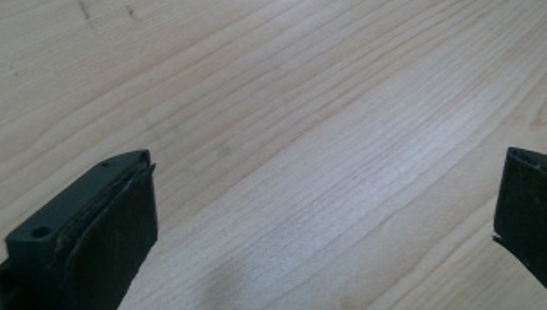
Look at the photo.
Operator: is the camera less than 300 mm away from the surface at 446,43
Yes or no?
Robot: yes
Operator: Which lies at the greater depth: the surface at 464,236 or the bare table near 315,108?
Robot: the bare table near 315,108
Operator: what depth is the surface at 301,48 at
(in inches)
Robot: about 7.4 in
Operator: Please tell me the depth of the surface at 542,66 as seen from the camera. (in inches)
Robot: about 6.9 in
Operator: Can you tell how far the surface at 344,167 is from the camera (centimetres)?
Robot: about 15.8 cm
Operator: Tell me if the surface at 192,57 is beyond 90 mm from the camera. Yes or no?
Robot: yes
